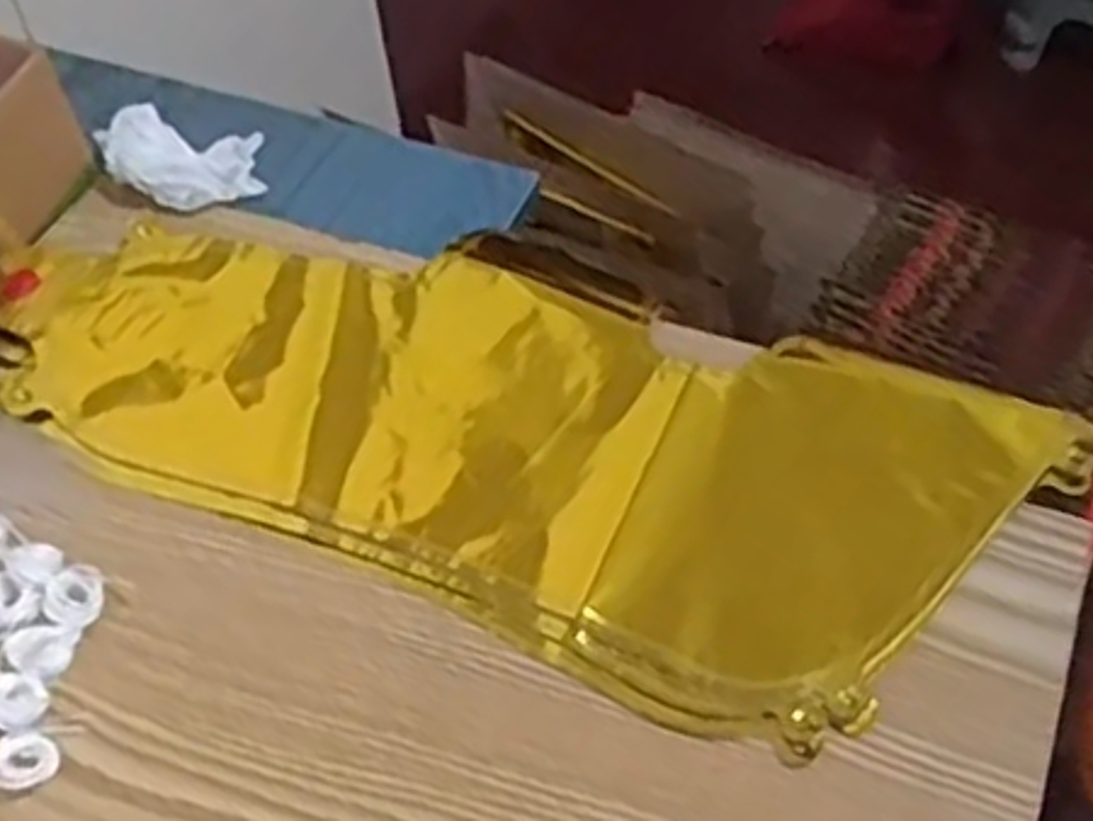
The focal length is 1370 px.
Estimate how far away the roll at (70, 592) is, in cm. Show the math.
Endpoints: (76, 563), (76, 629)
Physical size ≈ 2.3 cm
Size in the image = 629 - 563 = 66 px
Distance from the camera = focal length × physical size / size in the image = 1370 × 2.3 / 66 = 47.7 cm
